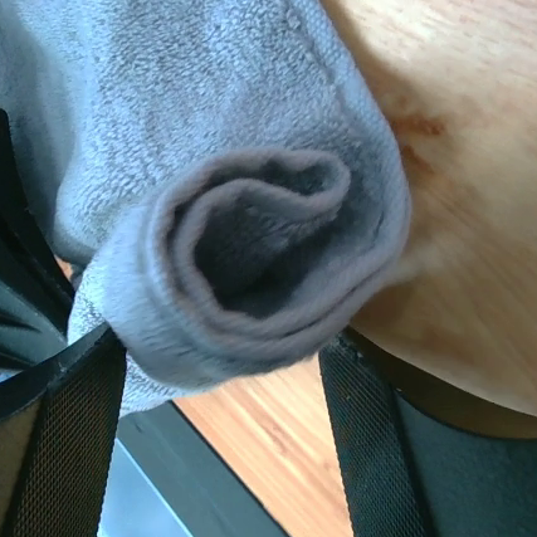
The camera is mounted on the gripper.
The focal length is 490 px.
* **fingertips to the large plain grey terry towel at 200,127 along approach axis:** 3 cm
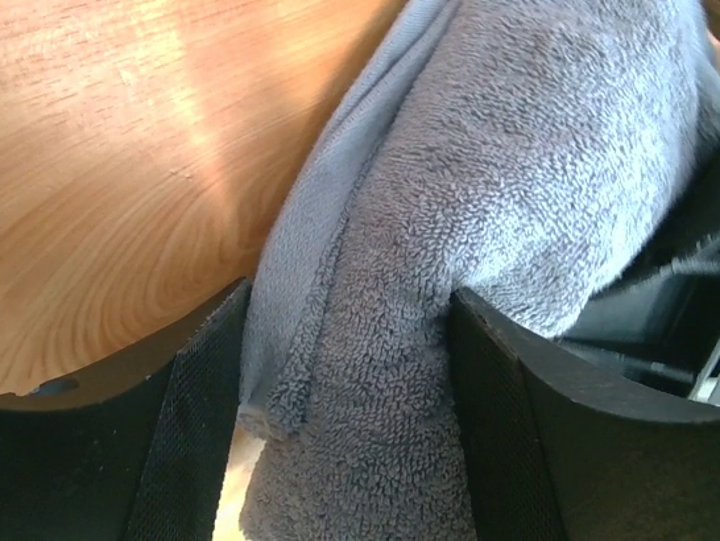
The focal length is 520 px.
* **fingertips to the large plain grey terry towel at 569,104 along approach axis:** 3 cm
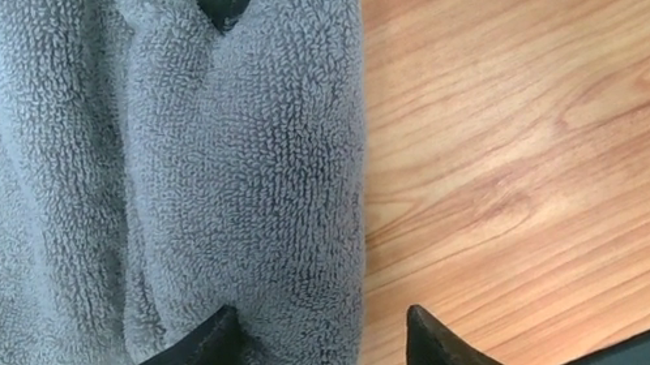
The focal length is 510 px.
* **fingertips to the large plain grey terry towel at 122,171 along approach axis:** 4 cm
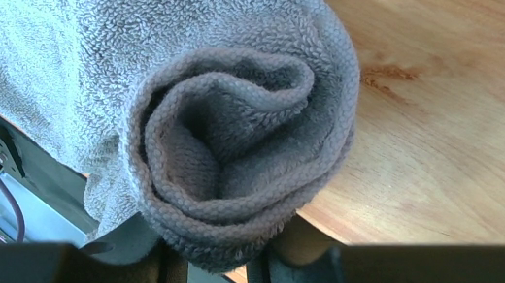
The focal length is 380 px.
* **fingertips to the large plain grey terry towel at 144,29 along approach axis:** 2 cm
